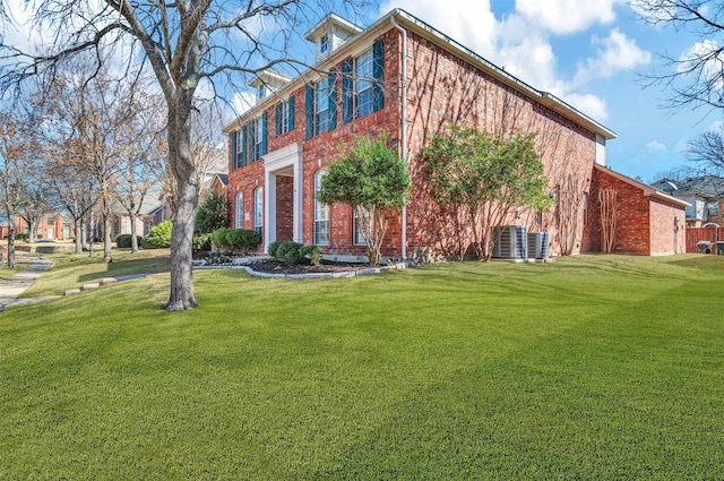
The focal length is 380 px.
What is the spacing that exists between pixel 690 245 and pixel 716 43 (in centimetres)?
1804

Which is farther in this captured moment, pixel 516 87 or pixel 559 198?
pixel 559 198

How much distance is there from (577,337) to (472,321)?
993mm

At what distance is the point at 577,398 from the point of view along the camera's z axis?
225cm

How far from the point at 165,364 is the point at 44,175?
2181cm

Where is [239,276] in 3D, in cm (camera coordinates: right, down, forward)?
(-276, 81, 844)

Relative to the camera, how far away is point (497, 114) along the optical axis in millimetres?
12250

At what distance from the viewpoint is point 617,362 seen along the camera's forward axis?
282 centimetres

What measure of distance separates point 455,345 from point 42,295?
8948 millimetres

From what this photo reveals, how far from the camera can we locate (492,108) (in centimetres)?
1209

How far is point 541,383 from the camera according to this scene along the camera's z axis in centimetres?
248

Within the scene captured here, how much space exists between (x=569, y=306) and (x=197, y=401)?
4477mm

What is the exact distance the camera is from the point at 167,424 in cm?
211

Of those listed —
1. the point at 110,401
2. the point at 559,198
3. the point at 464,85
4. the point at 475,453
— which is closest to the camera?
the point at 475,453

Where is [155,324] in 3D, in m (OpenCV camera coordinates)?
(-2.38, 0.96, 4.32)

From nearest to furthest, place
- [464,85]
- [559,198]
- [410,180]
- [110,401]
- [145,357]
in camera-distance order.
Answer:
1. [110,401]
2. [145,357]
3. [410,180]
4. [464,85]
5. [559,198]

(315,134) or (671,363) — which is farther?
(315,134)

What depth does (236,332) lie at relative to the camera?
154 inches

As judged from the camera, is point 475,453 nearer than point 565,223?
Yes

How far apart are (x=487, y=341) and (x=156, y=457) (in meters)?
2.64

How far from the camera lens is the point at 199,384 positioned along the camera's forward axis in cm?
265

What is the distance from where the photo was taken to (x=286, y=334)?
12.4ft

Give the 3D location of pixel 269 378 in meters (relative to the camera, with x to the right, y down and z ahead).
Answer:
(-0.66, 1.00, 2.71)
